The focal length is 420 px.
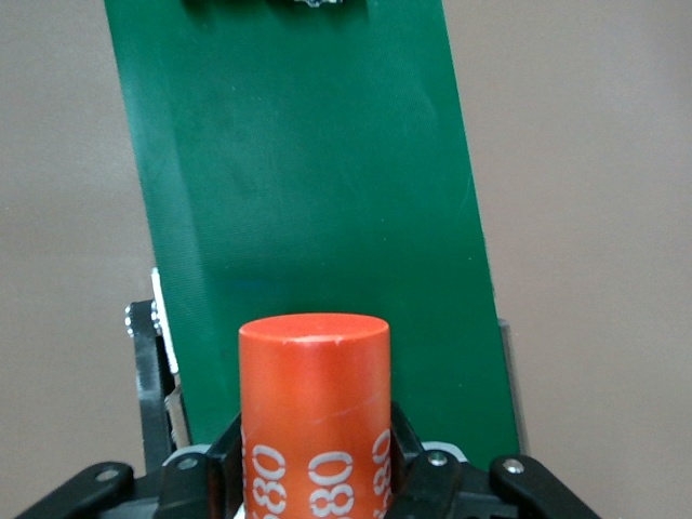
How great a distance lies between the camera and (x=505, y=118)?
0.279 meters

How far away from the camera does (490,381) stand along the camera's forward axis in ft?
0.658

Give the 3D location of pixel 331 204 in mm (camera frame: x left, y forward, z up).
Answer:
(8, 189, 27)

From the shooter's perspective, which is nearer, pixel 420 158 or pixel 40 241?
pixel 420 158

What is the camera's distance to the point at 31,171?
0.769ft

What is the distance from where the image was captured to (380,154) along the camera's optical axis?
0.629 feet

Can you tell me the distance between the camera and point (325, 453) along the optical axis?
0.104 m

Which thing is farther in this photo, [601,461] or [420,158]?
[601,461]

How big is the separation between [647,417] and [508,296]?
13.8cm

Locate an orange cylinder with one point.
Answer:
(313, 377)

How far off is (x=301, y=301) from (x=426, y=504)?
0.365ft

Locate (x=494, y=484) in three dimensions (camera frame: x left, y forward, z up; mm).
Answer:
(-37, 107, -57)

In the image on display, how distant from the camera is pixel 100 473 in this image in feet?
0.354

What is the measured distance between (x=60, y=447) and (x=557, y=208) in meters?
0.342

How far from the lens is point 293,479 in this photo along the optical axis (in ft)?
0.344

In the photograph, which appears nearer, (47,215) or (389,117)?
(389,117)

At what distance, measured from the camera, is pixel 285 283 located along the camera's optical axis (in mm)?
186

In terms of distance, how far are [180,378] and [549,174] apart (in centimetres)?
25.9
